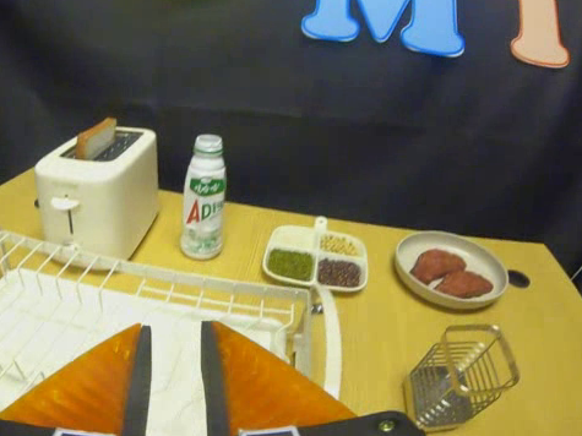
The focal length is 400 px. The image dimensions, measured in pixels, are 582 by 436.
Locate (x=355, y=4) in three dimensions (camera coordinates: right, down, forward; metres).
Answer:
(0.159, -0.475, 0.696)

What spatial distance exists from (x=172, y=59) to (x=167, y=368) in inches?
25.93

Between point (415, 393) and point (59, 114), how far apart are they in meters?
0.888

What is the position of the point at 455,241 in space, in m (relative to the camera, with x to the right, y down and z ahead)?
(0.296, 0.055, 0.678)

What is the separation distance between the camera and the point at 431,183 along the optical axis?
2.820ft

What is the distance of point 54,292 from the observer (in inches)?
16.23

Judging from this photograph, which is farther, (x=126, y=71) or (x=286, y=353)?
(x=126, y=71)

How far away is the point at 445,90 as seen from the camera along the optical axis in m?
0.778

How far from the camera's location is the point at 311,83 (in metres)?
0.763

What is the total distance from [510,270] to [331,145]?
1.509 feet

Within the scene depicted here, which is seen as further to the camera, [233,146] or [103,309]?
[233,146]

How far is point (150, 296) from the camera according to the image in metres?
0.454

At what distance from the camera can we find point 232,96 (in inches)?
30.13

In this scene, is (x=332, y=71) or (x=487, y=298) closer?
(x=487, y=298)

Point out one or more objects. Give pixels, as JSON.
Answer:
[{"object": "white wire dish rack", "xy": [1, 288]}, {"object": "metal wire basket", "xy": [461, 376]}]

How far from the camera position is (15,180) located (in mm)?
645

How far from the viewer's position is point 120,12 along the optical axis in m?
0.667

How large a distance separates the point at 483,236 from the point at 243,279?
0.654 meters
